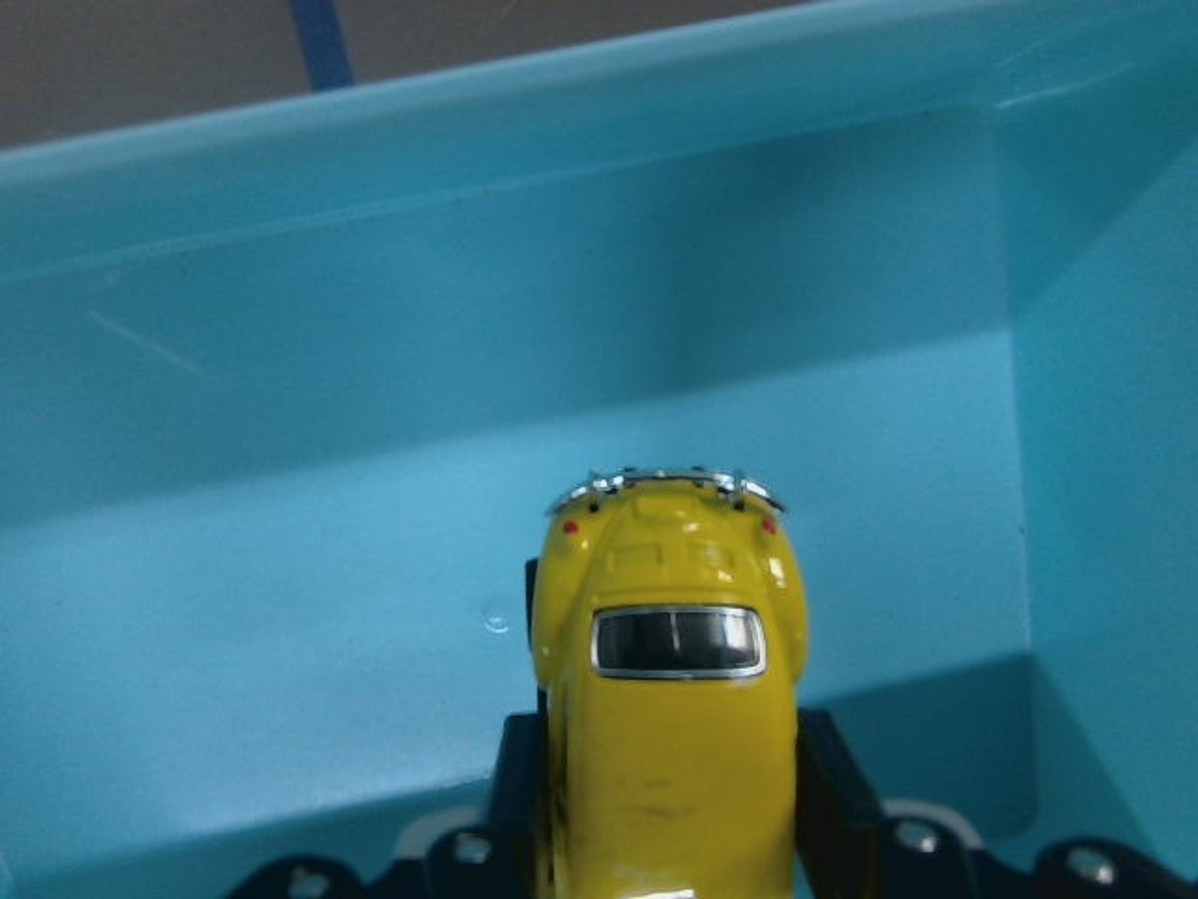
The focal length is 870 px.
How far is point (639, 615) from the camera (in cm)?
13.7
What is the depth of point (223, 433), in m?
0.22
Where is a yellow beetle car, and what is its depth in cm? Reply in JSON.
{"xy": [667, 617], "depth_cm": 13.6}
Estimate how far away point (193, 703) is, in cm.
23.1
